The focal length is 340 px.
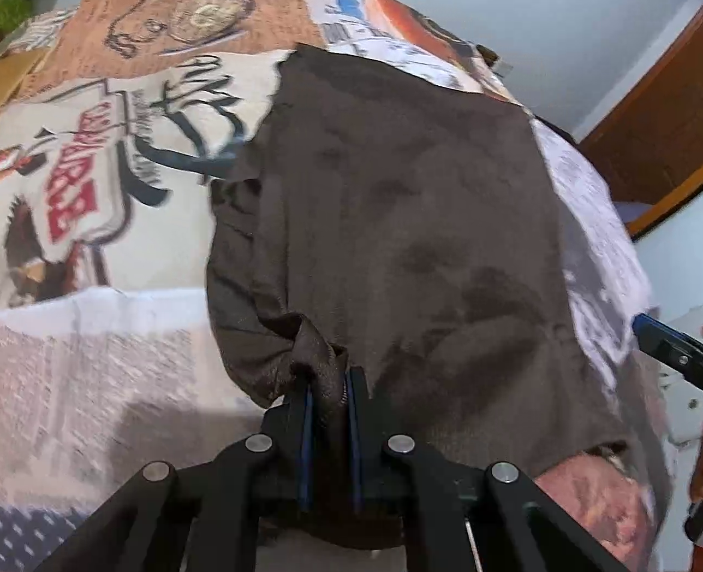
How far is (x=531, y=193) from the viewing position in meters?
0.237

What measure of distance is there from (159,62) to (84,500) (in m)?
0.486

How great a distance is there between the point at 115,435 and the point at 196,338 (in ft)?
0.201

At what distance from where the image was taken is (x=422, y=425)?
0.128 metres

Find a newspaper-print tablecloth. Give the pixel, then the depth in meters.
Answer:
(58, 336), 0.122 meters

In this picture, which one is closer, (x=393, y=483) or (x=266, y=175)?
(x=393, y=483)

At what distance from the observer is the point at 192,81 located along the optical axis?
27.4cm

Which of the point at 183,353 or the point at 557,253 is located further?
the point at 557,253

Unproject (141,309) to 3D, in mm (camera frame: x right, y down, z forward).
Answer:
(-103, 11, 141)

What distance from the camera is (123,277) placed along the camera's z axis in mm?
144

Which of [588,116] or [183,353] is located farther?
[588,116]

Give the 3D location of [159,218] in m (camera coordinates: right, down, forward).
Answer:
(-0.109, -0.039, 0.166)

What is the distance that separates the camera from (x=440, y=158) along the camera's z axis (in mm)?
214

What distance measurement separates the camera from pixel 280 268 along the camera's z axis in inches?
5.82

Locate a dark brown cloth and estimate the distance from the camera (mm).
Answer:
(401, 227), 175 mm

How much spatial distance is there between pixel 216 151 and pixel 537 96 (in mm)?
2195

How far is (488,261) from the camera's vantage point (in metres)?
0.184

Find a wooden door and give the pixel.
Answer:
(685, 107)

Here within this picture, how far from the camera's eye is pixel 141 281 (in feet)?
0.482

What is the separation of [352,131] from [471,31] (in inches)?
62.89
